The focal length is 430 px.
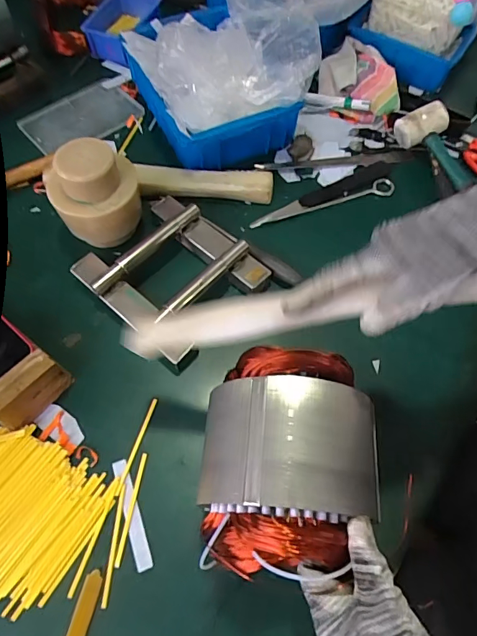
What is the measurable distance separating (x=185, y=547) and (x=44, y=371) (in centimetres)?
23.1

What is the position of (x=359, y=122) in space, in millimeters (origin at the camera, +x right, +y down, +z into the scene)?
(198, -322, 711)

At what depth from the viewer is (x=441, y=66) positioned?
2.394 ft

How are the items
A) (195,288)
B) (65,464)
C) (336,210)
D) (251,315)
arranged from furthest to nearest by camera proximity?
(336,210) > (195,288) > (65,464) > (251,315)

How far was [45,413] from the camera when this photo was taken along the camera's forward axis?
493mm

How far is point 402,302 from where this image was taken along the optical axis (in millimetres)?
288

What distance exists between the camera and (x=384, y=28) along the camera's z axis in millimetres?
709

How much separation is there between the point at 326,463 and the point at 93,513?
0.863 feet

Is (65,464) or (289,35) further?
(289,35)

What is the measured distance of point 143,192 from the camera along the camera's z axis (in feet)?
2.06

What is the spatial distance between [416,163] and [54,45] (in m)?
0.67

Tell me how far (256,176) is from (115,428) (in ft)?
1.30

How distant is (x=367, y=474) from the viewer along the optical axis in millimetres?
344

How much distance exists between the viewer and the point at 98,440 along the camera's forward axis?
0.48 metres

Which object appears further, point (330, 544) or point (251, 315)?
point (251, 315)

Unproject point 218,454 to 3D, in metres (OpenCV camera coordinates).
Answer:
(-0.016, 0.110, 0.349)

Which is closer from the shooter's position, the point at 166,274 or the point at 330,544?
the point at 330,544

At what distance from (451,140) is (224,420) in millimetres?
623

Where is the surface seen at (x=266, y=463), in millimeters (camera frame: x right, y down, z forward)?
(21, 111, 330)

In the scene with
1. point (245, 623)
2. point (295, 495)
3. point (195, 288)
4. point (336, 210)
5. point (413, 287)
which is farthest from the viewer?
point (336, 210)

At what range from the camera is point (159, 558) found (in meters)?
0.43

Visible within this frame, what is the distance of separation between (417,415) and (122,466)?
0.35 metres

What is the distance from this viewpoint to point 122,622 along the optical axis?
1.328 feet
